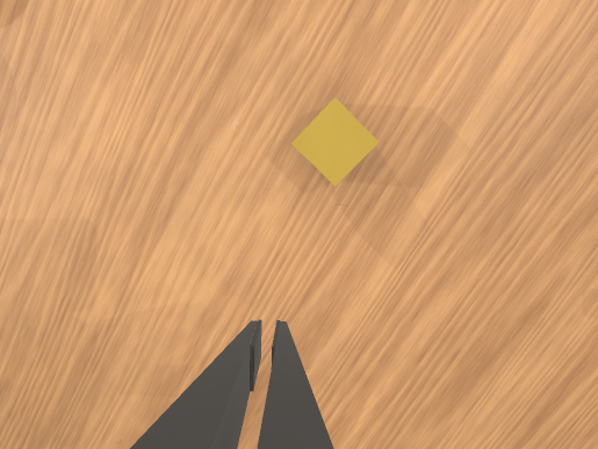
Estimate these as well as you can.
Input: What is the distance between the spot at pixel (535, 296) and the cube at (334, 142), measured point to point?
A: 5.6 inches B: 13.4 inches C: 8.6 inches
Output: A
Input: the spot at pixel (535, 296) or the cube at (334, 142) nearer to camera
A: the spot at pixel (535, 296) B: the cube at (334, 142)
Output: B
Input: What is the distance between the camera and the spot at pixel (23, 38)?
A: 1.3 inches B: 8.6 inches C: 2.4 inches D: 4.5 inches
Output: B
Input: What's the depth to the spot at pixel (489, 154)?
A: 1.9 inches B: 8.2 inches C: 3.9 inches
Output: B
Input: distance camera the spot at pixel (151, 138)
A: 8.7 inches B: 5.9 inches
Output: A
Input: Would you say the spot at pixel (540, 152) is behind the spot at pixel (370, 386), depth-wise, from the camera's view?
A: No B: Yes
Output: A
